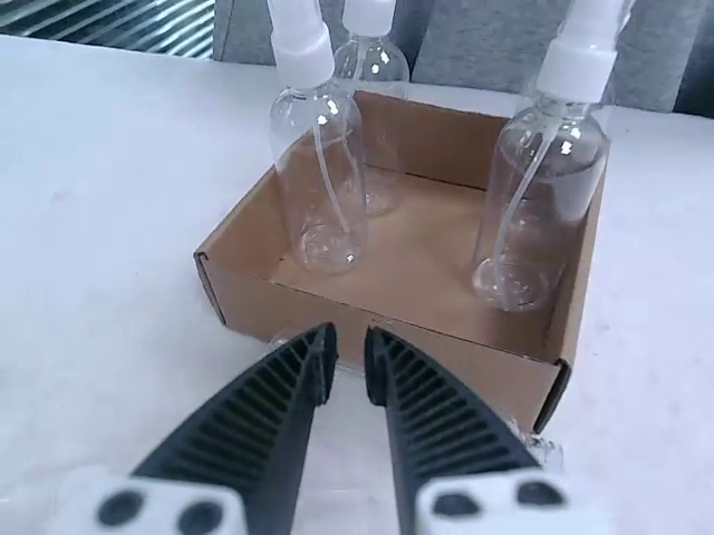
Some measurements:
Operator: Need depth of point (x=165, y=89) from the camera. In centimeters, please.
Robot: 46.0
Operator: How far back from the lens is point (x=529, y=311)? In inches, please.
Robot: 11.1
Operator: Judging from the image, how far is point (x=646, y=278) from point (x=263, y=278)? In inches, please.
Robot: 8.7
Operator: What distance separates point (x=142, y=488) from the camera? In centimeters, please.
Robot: 7.5
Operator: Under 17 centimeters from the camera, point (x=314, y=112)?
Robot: No
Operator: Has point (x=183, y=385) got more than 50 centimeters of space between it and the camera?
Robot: No
